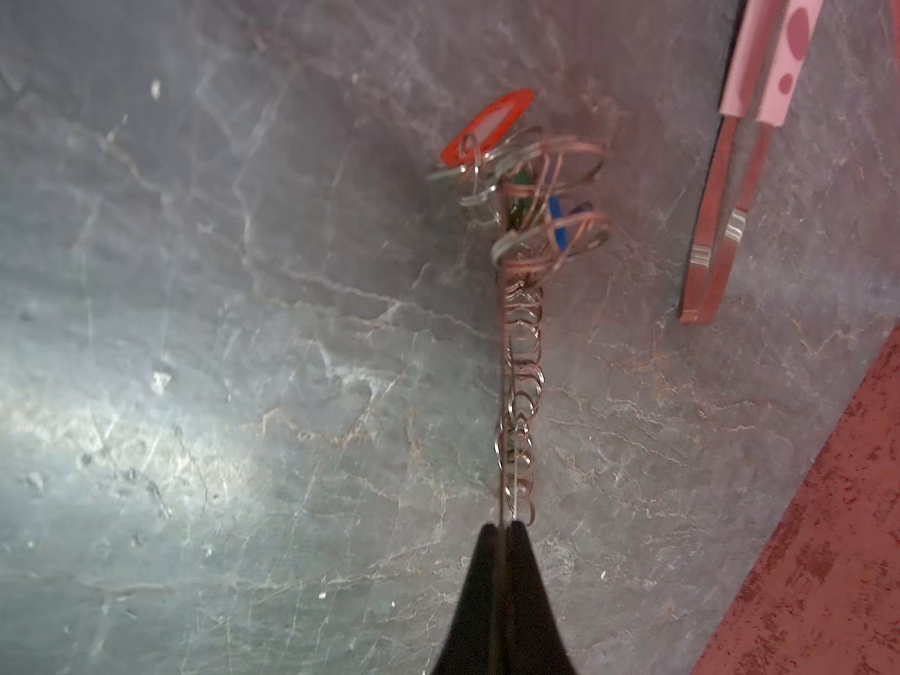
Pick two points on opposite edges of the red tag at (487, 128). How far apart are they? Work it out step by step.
Physical size ≈ 4.3 cm
Endpoints: (450, 166), (527, 89)
Size in pixels = √((527 − 450)² + (166 − 89)²) = 109 px
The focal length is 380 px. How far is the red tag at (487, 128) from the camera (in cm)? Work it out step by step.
Depth = focal length × physical size ÷ size in pixels = 380 × 4.3 ÷ 109 = 15.0 cm
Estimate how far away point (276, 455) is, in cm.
14.4
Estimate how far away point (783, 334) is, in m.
0.315
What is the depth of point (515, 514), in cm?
21.6
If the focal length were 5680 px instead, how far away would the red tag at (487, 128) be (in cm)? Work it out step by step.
Depth = focal length × physical size ÷ size in pixels = 5680 × 4.3 ÷ 109 = 224.1 cm
